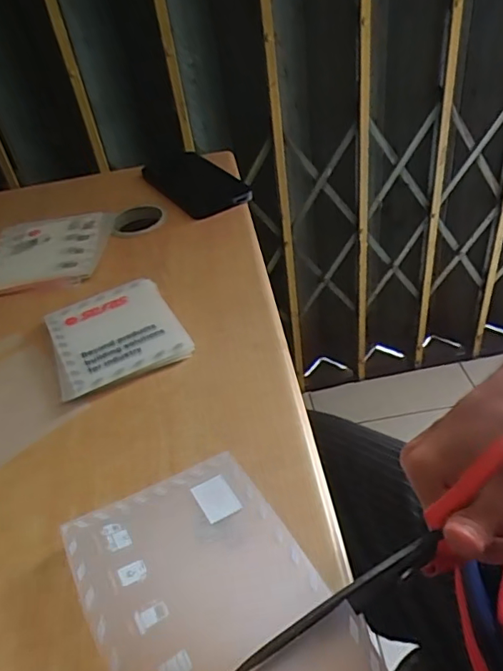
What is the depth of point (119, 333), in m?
0.43
